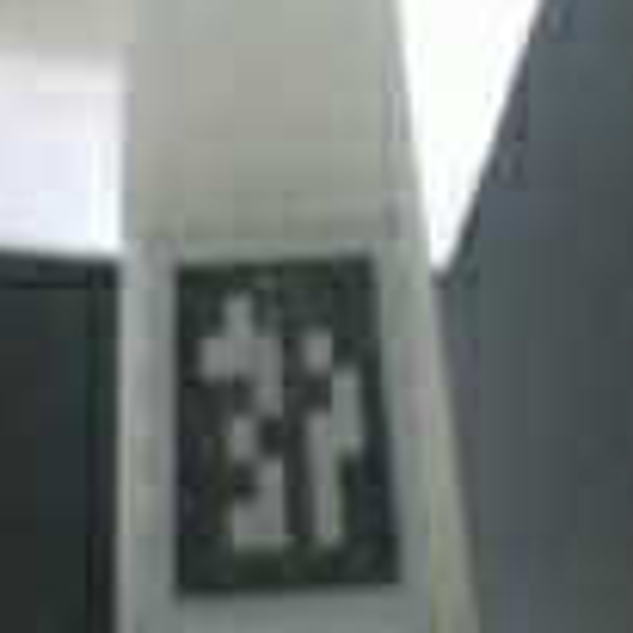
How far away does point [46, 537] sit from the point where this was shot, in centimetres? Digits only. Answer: 26
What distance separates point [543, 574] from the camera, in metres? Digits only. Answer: 0.31
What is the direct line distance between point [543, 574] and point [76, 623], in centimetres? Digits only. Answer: 14
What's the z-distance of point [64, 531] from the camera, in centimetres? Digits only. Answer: 26
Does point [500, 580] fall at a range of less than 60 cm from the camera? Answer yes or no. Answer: yes
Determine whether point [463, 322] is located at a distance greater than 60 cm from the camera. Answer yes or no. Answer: no
